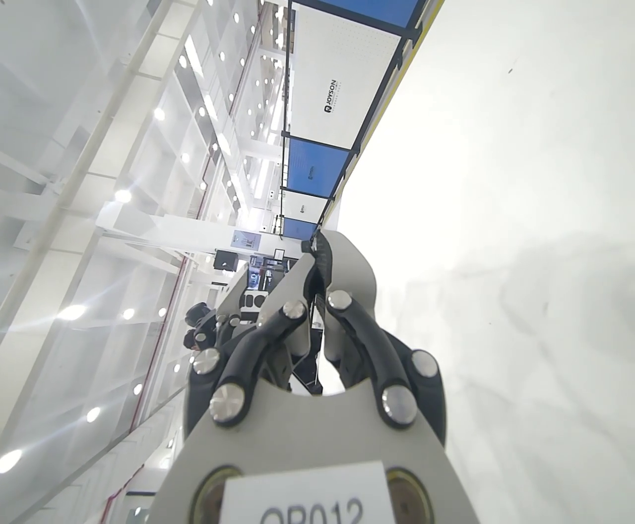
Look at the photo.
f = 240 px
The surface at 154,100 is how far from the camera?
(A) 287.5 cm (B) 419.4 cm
B
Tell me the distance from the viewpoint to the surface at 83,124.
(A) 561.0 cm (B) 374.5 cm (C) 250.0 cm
B
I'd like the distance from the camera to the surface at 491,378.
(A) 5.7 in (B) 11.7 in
A
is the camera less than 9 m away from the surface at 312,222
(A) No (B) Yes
B
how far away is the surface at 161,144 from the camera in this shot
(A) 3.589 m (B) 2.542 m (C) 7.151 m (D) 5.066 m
D
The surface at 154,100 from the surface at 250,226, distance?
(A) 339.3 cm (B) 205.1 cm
A
